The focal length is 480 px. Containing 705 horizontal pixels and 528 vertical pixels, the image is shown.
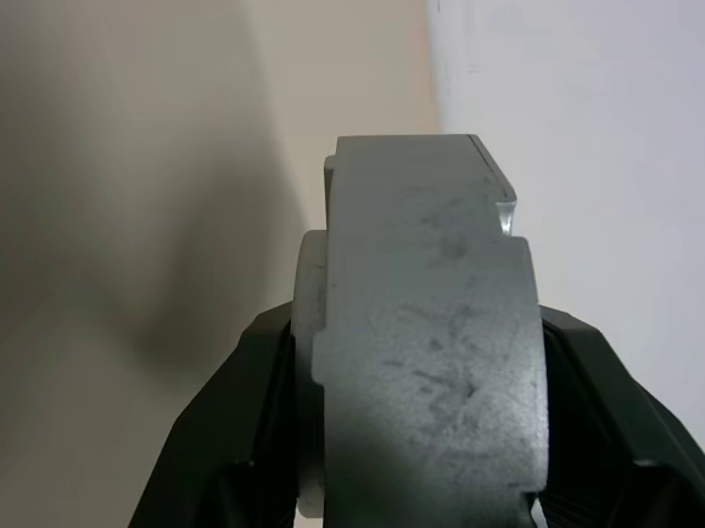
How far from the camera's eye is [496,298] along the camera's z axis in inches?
2.55

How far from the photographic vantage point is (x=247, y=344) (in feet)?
0.25

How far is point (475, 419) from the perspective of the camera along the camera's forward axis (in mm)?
59

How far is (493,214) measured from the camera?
73 mm

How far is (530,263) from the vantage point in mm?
68

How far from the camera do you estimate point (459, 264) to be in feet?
0.22

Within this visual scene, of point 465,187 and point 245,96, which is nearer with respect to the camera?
point 465,187

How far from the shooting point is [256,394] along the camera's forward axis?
0.07 m

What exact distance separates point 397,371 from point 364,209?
0.087 ft

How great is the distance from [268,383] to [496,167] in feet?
0.17

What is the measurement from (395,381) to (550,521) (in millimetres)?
34

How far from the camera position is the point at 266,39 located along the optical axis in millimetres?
161

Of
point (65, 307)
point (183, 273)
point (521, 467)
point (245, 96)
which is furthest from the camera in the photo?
point (245, 96)

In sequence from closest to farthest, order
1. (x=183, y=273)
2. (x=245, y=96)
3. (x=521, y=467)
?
(x=521, y=467) < (x=183, y=273) < (x=245, y=96)

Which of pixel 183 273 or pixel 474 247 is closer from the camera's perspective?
pixel 474 247

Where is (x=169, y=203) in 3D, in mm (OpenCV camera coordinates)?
(-40, -13, 107)

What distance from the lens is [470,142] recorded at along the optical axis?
0.09 meters

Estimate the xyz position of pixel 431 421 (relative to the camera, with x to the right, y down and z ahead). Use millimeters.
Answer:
(10, 20, 59)

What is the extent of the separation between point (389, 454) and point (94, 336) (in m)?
0.06

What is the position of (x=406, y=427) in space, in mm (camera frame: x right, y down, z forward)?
(7, 20, 59)

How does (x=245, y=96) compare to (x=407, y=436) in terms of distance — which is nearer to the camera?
(x=407, y=436)

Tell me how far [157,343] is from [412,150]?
6.3cm
